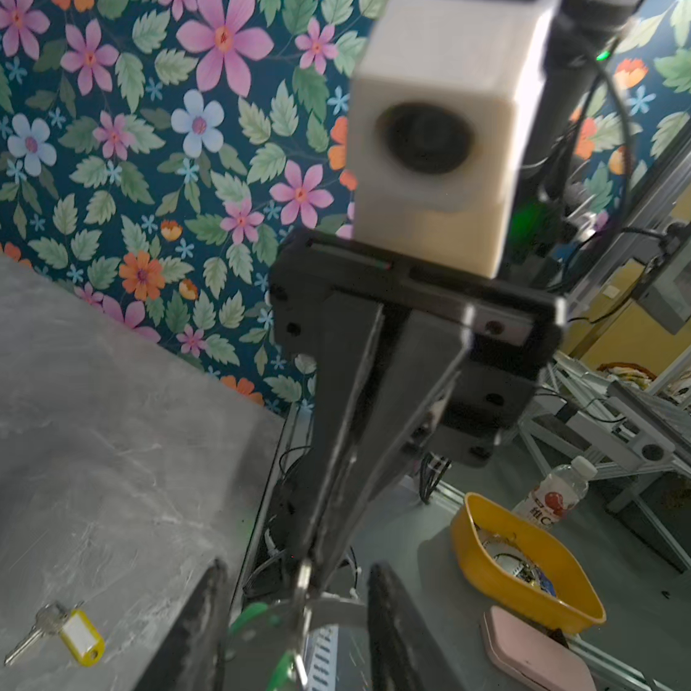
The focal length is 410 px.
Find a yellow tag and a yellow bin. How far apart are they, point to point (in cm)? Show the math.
Yellow tag: pixel (80, 635), depth ≈ 35.7 cm
Yellow bin: pixel (569, 612), depth ≈ 62.2 cm
Difference in the image plane ≈ 61.1 cm
Depth difference = 62.2 - 35.7 = 26.5 cm
Total distance = sqrt(difference in the image plane^2 + depth difference^2) = sqrt(61.1^2 + 26.5^2) = 66.6 cm
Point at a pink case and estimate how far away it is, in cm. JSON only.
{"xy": [520, 648], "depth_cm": 55.9}
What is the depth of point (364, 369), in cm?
13.1
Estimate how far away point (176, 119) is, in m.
0.665
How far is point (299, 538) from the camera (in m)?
0.114
